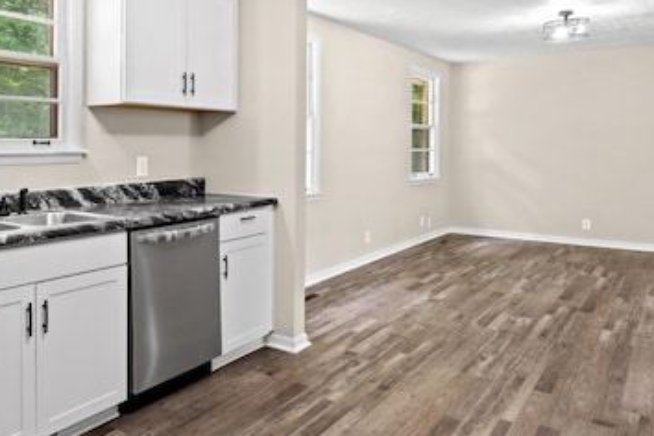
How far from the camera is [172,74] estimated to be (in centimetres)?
304

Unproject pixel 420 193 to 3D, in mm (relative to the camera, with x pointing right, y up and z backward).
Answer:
(1093, 330, -7258)

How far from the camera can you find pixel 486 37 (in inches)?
242

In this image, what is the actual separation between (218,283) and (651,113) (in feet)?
18.8

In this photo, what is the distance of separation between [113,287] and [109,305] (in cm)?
8

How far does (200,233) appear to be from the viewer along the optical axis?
9.51 feet

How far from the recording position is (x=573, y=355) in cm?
371

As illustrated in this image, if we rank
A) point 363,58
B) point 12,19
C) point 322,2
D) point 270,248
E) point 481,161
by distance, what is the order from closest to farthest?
point 12,19, point 270,248, point 322,2, point 363,58, point 481,161

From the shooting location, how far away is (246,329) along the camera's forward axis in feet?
11.0

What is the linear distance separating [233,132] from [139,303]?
4.54 ft

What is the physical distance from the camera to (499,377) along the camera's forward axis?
332 cm

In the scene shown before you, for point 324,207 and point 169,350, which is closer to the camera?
point 169,350

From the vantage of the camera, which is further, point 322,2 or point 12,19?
point 322,2

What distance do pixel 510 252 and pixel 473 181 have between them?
1408 mm

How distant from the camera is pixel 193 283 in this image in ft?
9.50

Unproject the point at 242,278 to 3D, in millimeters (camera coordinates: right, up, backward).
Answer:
(-490, -334, -3291)

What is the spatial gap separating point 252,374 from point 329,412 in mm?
566

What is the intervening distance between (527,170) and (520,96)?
0.93m

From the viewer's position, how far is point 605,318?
4487mm

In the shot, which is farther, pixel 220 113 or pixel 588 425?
pixel 220 113

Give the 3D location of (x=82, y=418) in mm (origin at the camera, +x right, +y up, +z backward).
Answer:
(-1022, -829, -2370)

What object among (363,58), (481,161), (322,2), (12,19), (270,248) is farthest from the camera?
(481,161)

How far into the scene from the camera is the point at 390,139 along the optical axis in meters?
6.39
